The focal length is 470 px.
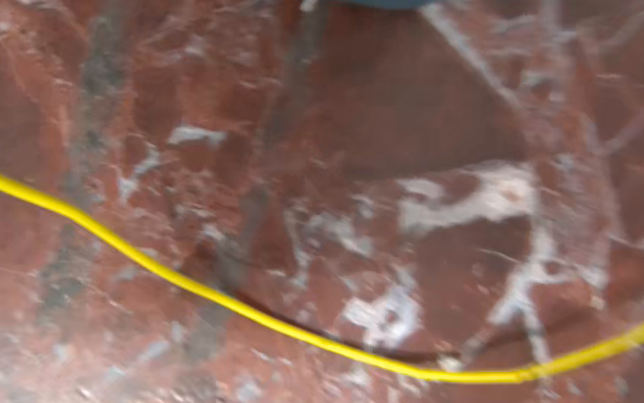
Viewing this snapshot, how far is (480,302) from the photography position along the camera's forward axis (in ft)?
0.541

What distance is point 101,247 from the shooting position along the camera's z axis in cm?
13.1

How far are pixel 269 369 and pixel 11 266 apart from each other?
78 millimetres

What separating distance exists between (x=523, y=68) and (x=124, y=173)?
0.130 meters

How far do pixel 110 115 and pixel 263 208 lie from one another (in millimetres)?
49

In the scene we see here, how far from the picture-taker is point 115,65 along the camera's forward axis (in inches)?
5.01

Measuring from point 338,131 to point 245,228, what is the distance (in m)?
0.040

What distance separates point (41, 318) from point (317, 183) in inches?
3.34

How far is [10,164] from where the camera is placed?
0.405 feet

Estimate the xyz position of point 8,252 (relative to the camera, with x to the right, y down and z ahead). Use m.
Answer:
(-0.084, 0.013, 0.126)

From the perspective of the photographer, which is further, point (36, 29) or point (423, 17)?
point (423, 17)

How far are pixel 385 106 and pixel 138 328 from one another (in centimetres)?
9.6

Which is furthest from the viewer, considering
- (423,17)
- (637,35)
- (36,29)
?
(637,35)

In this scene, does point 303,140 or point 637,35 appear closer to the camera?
point 303,140

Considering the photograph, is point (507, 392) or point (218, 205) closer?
point (218, 205)

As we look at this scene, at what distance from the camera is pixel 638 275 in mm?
181

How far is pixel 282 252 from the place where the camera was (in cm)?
14.5

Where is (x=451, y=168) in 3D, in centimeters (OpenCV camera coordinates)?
(4.2, -1.0, 15.7)

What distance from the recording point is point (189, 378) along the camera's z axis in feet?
0.465

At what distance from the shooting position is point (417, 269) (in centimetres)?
15.7

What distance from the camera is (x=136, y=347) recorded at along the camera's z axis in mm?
137

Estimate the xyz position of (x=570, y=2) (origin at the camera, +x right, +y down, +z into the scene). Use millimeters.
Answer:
(84, -63, 162)

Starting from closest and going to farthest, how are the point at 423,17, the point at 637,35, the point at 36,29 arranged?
the point at 36,29
the point at 423,17
the point at 637,35
